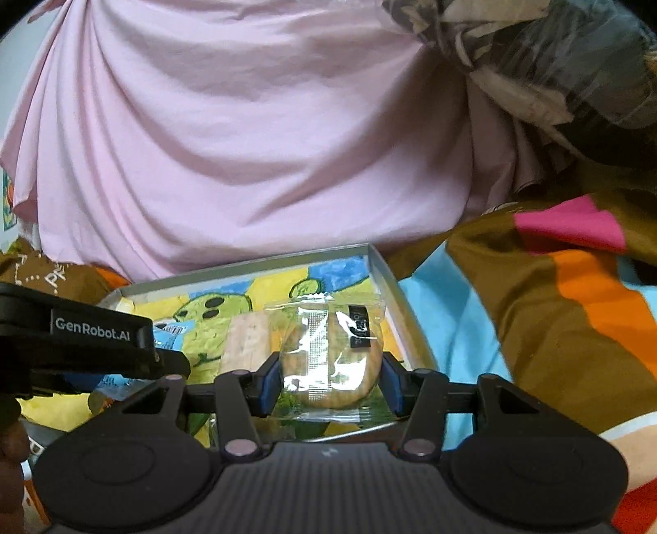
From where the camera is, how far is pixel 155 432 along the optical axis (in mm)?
54

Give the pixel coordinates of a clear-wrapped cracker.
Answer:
(331, 362)

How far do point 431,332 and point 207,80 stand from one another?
46.2cm

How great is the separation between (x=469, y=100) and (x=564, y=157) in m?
0.172

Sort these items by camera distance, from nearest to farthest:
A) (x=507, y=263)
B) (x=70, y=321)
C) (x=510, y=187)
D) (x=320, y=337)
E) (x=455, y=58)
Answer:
(x=70, y=321)
(x=320, y=337)
(x=507, y=263)
(x=455, y=58)
(x=510, y=187)

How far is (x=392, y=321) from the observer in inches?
9.72

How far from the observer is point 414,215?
13.81 inches

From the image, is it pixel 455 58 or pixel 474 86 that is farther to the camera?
pixel 474 86

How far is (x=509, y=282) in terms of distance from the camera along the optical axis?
0.178 meters

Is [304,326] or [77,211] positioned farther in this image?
[77,211]

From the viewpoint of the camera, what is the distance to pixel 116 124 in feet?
1.217

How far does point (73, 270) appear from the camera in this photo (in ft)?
1.010

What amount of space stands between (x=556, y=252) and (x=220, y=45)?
0.511 meters

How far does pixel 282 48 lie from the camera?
349mm

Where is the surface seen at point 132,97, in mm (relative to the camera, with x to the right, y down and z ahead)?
(-335, -314, 358)

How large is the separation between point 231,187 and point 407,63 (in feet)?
1.023

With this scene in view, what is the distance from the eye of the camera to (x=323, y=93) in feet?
1.234

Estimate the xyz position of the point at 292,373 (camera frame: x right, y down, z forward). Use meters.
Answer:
(-0.016, 0.036, 0.119)
